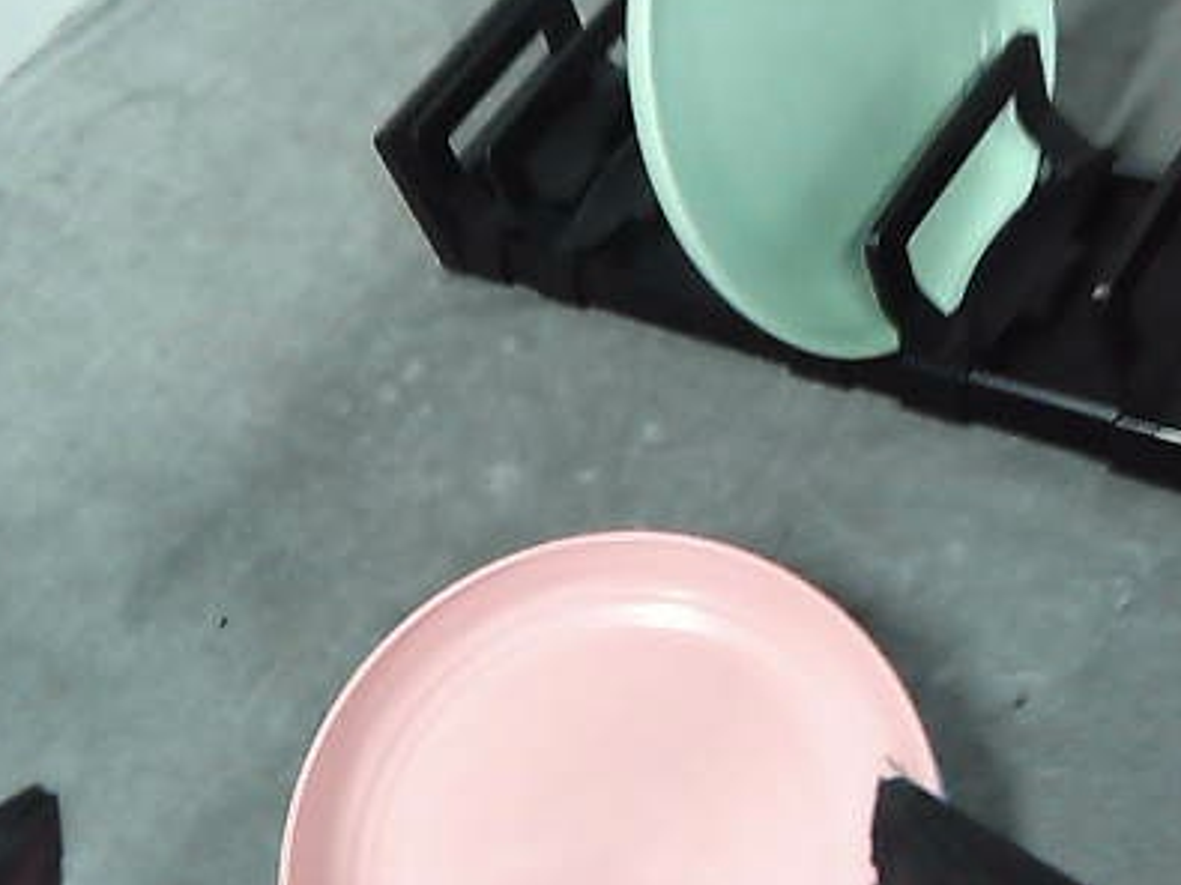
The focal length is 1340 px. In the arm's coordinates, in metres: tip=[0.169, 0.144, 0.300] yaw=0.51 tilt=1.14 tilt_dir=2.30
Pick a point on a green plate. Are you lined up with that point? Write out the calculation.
Green plate: pixel (838, 61)
Where the gripper would land if lowered vertically: below the picture
Offset right in the picture ≈ 0.057 m
Offset up in the picture ≈ 0.359 m
Picture right, in the arm's axes = (cos(yaw), sin(yaw)) = (cos(0.51), sin(0.51)) = (0.873, 0.488)
Picture up, in the arm's axes = (-sin(yaw), cos(yaw)) = (-0.488, 0.873)
Move = offset right × picture right + offset up × picture up = 0.057 × (0.873, 0.488) + 0.359 × (-0.488, 0.873) = (-0.125, 0.341) m
New position = tip + move = (0.169, 0.144) + (-0.125, 0.341) = (0.044, 0.485) m
Length of the move = √((-0.125)² + 0.341²) = 0.363 m
Lined up (within 0.02 m)? 0.363 ≥ 0.02, so no
